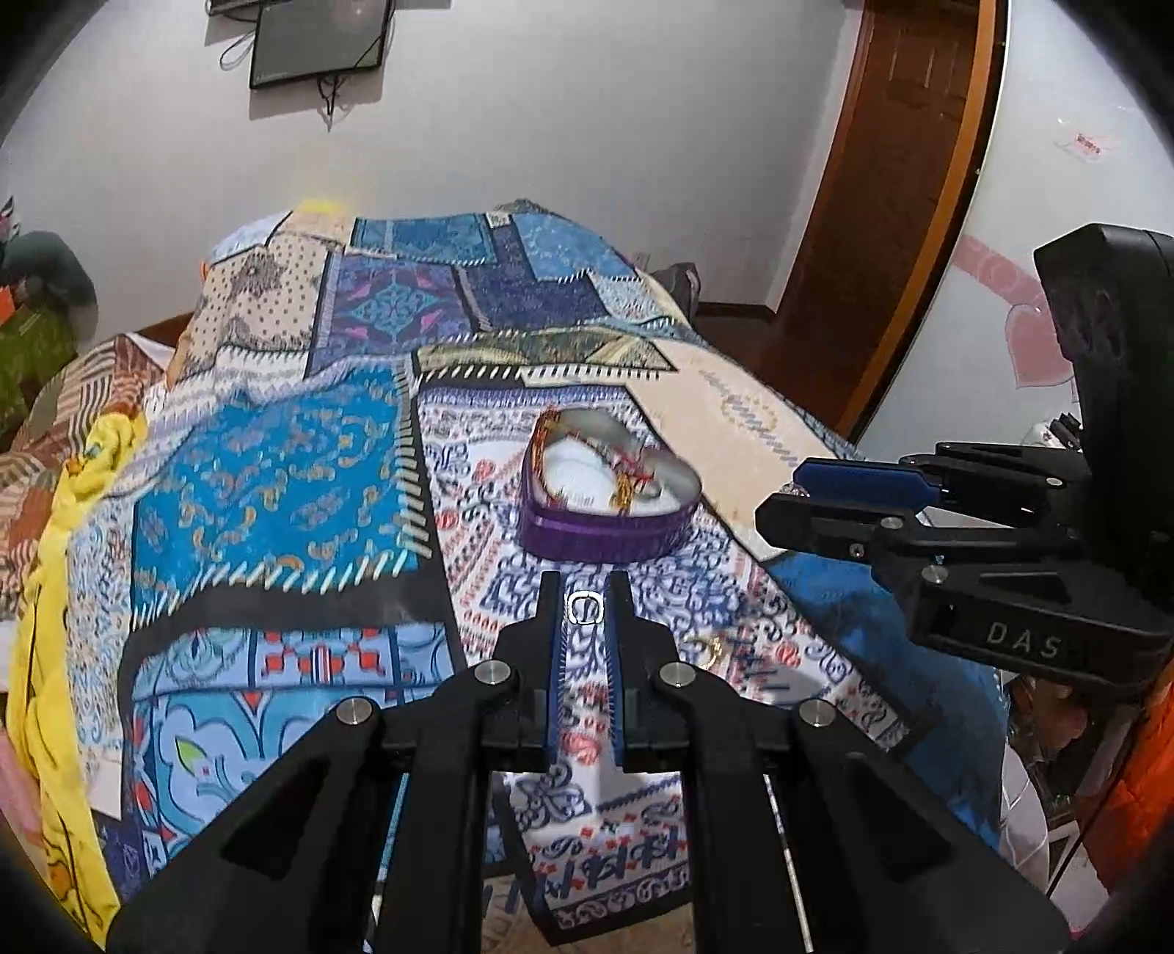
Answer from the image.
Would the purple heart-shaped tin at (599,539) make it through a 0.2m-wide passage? yes
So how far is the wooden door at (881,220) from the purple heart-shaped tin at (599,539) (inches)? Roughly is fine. 78in
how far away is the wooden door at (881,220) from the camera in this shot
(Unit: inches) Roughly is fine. 53in
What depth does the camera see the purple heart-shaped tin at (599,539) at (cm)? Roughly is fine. 21cm
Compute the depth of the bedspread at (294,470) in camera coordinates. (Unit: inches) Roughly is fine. 9in
